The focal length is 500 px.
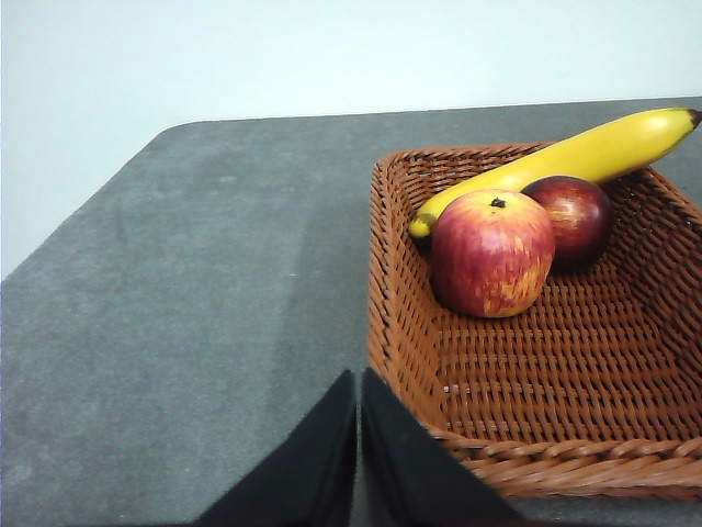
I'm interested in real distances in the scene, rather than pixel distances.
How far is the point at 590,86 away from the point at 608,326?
0.519 m

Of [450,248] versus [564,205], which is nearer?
[450,248]

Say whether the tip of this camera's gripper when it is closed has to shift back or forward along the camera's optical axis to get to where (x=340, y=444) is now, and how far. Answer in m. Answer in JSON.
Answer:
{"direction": "back", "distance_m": 0.032}

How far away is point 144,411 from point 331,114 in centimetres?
53.1

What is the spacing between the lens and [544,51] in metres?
0.666

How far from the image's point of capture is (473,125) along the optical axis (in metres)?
0.638

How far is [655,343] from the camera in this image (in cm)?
28.1

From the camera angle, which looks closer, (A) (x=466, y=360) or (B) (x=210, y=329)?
(A) (x=466, y=360)

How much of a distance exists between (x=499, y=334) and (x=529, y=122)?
1.407ft

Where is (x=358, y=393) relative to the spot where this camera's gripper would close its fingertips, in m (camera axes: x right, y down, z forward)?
(-0.002, 0.038, 0.137)

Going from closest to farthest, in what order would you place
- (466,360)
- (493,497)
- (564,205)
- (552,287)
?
1. (493,497)
2. (466,360)
3. (564,205)
4. (552,287)

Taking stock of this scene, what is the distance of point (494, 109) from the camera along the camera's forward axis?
0.692 metres

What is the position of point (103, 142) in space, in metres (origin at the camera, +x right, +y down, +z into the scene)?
(-0.367, -0.176, 0.721)

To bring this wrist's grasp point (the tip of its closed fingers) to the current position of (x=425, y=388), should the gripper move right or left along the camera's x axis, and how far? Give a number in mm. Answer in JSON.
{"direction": "right", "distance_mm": 31}

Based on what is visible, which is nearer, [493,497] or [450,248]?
[493,497]

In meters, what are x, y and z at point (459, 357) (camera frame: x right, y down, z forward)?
(0.056, 0.052, 0.278)

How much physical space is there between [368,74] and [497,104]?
188 millimetres

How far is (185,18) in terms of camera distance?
639 mm

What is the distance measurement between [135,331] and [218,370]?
0.074m

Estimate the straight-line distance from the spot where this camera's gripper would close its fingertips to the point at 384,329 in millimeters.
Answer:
100

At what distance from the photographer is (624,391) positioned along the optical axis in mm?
253

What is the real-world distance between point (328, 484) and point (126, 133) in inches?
29.40

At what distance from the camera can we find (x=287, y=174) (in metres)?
0.536

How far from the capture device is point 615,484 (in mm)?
163

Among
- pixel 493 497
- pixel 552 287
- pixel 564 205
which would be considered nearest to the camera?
pixel 493 497

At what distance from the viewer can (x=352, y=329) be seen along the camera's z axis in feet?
1.038

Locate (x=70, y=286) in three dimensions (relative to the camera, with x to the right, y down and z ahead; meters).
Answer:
(-0.216, 0.016, 0.375)
